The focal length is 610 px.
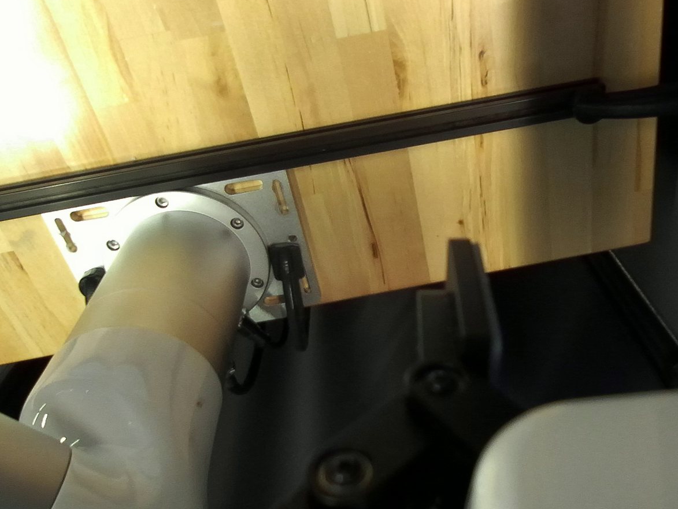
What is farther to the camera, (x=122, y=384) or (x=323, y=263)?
(x=323, y=263)

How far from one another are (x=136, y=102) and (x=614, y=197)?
1.207 ft

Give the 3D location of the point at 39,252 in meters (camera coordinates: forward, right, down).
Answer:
(0.508, -0.233, -0.001)

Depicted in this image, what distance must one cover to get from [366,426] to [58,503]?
195 mm

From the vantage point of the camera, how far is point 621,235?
1.617 feet

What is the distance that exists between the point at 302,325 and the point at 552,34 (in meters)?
0.30

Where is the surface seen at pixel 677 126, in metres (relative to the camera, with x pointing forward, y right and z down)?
(0.540, 0.311, -0.118)

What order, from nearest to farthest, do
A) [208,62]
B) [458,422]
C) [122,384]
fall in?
[458,422], [122,384], [208,62]

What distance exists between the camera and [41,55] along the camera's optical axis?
432mm

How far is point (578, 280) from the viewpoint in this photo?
0.77m

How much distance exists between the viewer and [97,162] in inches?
18.51

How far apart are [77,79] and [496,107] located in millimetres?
290

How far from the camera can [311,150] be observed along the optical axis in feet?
1.49

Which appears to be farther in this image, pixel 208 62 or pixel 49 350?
pixel 49 350

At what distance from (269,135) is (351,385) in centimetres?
33.9

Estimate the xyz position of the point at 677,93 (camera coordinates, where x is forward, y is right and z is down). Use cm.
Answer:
(39.2, 22.5, -10.8)

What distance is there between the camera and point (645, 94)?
393 mm

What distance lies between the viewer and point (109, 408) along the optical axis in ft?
1.04

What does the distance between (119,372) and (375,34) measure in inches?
10.55

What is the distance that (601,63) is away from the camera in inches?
16.77

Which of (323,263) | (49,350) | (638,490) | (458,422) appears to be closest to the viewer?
(638,490)

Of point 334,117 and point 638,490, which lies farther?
point 334,117

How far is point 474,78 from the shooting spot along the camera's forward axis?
434 mm
